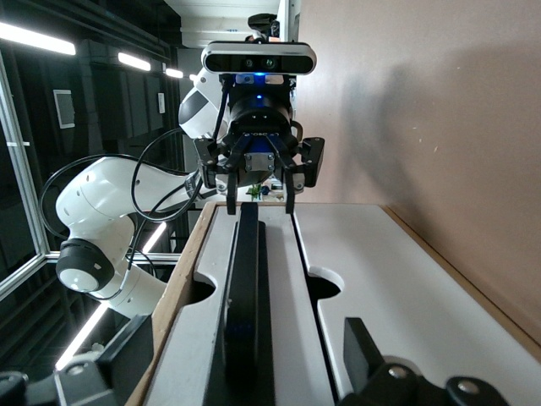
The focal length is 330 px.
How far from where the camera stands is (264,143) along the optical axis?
1.109ft

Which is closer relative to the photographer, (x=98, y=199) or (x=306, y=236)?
(x=306, y=236)

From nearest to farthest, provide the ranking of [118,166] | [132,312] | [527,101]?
[527,101] → [118,166] → [132,312]

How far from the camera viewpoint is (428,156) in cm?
27.9

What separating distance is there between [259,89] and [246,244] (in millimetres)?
203

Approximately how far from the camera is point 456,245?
0.24m

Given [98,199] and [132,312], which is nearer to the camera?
[98,199]

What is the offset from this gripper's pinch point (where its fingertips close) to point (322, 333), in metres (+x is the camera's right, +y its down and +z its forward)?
(0.037, 0.008, 0.007)

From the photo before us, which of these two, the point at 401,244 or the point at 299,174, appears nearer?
the point at 401,244

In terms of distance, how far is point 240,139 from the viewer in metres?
0.34

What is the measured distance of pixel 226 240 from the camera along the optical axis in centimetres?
27.0

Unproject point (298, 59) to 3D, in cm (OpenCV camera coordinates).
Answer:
(2.6, -14.2, 31.9)

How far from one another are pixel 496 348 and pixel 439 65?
0.696 feet

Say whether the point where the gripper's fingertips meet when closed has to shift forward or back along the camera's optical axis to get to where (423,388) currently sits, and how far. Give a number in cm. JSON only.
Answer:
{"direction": "back", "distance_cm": 6.2}

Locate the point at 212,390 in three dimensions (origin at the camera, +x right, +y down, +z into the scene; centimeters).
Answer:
(-2.4, 7.6, 13.2)

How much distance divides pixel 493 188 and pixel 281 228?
0.16 metres

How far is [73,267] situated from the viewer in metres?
0.54

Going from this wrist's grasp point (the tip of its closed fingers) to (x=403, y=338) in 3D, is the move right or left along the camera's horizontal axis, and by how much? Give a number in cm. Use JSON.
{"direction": "right", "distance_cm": 7.6}

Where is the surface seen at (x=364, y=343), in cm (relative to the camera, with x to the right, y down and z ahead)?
(3.5, 5.3, 12.3)

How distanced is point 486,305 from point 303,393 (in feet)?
0.42

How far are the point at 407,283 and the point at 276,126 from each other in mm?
205

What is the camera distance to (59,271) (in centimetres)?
54.8

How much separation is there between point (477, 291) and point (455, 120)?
0.12 m

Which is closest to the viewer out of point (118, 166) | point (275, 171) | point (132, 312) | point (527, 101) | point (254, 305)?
point (254, 305)

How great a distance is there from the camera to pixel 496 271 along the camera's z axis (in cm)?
19.5

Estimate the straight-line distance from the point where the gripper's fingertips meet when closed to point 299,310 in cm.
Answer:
3.4

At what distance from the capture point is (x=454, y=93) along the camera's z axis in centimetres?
24.3
